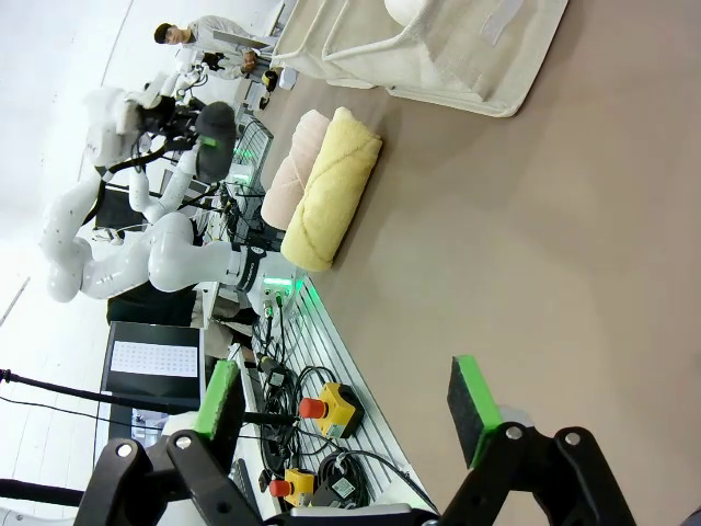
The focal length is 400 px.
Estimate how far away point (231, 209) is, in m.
2.316
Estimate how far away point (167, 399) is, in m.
1.150
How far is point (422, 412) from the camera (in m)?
0.352
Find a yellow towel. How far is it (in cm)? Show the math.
Location: (322, 218)
Edges: (302, 268), (361, 122)
Apparent size = √((361 − 302)² + (268 − 122)²) = 157 px
Physical size ≈ 21.8 cm
Distance from the camera = focal length × physical size / apparent size = 400 × 21.8 / 157 = 55.5 cm
